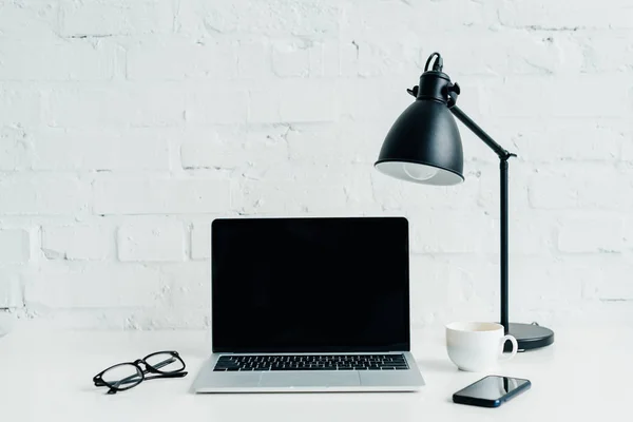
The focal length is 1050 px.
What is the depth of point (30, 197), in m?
1.853
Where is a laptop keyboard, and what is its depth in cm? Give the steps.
Position in the image: (312, 363)
Edge pixels: (215, 365), (405, 361)
Apparent size = sqrt((405 - 215)^2 + (365 - 361)^2) = 190 px
True size ≈ 27.9 cm
Depth = focal length * true size / apparent size = 1050 * 27.9 / 190 = 154.2 cm
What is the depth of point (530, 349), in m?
1.631
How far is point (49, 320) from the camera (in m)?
1.865
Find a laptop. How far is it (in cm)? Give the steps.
Position in the image: (310, 305)
Edge pixels: (211, 311), (407, 301)
Apparent size = sqrt((407 - 211)^2 + (311 - 301)^2) = 196 px
True size ≈ 30.6 cm
Depth = focal length * true size / apparent size = 1050 * 30.6 / 196 = 163.9 cm
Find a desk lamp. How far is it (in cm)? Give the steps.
Position in the image: (442, 165)
Edge pixels: (410, 89), (535, 346)
Apparent size = sqrt((535 - 410)^2 + (346 - 89)^2) = 286 px
True size ≈ 41.8 cm
Depth = focal length * true size / apparent size = 1050 * 41.8 / 286 = 153.5 cm
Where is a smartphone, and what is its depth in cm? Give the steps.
Position in the image: (491, 390)
Edge pixels: (453, 399), (531, 383)
Apparent size = sqrt((531 - 453)^2 + (399 - 383)^2) = 80 px
True size ≈ 10.5 cm
Depth = focal length * true size / apparent size = 1050 * 10.5 / 80 = 137.8 cm
